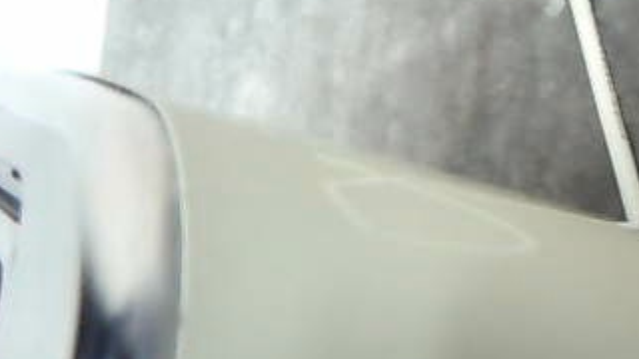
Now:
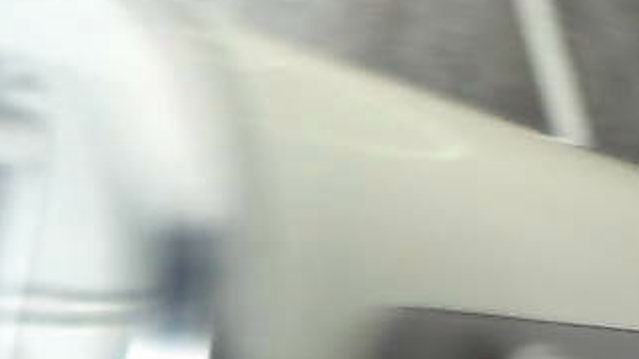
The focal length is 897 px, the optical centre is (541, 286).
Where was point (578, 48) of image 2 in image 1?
out of view
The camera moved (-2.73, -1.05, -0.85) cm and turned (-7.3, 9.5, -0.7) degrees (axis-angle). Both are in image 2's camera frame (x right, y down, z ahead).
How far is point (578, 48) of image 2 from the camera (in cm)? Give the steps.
In image 1: out of view, so can't triangulate
Depth by eye ≈ 30.5 cm
